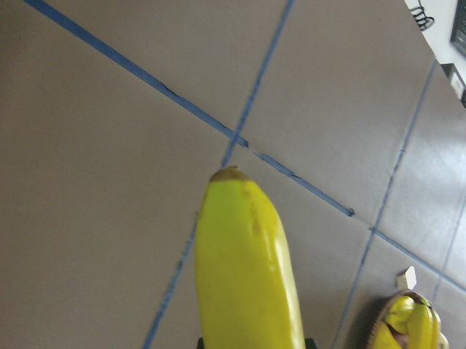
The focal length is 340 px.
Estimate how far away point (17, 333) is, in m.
0.321
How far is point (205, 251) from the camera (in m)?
0.148
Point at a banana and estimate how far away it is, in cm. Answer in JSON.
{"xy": [245, 280], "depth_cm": 13.8}
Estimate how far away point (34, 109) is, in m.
0.302
